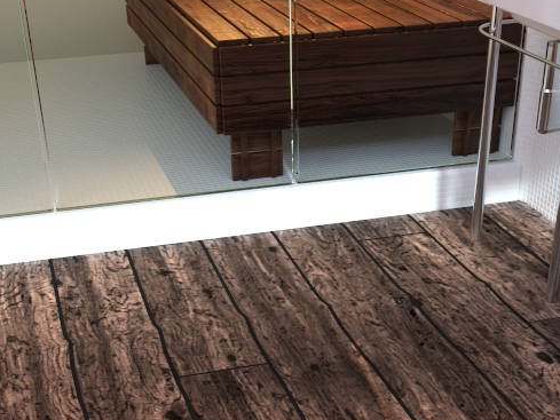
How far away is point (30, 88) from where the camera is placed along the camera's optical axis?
104 inches

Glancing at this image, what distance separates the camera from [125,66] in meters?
2.69

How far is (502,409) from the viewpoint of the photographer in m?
2.06

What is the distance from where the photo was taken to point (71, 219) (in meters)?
2.78

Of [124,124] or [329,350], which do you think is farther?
[124,124]

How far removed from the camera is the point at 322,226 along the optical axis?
3.00 meters

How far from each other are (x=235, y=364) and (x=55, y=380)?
0.40 m

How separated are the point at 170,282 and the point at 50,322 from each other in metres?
0.35

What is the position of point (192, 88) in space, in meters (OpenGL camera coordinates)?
(-0.23, 0.32, -2.76)

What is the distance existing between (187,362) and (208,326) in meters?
0.17

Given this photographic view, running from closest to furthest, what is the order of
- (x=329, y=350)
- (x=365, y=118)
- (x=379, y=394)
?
(x=379, y=394), (x=329, y=350), (x=365, y=118)

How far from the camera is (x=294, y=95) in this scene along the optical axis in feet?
9.47

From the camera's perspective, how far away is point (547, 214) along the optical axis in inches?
119

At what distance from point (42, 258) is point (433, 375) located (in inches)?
46.8

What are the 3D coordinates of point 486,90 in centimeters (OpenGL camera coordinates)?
(52, 30, -261)

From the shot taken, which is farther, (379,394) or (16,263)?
(16,263)

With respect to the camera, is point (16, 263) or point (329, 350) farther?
point (16, 263)

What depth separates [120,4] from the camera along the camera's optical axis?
2.63m

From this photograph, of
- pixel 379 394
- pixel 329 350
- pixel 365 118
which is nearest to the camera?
pixel 379 394

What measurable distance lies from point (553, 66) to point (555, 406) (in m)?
0.73

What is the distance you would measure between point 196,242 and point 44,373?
0.78 meters

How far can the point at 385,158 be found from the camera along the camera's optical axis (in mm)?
3004

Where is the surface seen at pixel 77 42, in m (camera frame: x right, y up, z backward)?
(-0.51, 0.42, -2.63)
